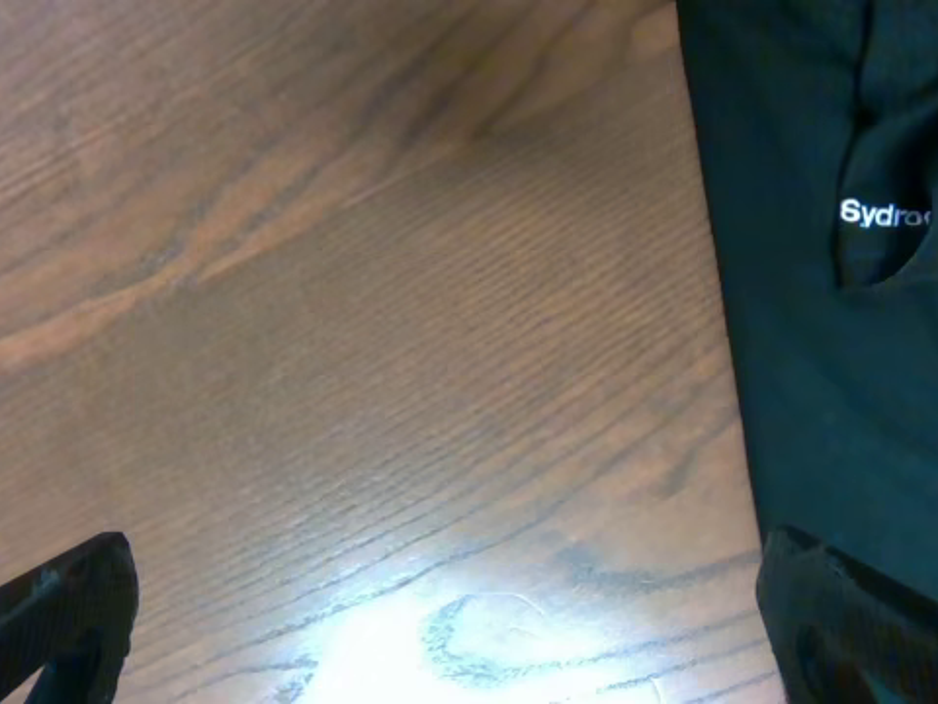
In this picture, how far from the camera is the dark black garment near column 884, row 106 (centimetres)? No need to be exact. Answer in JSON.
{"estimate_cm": 26}
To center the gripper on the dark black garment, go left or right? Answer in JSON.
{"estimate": "right"}
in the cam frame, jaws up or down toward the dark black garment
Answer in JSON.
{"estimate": "up"}
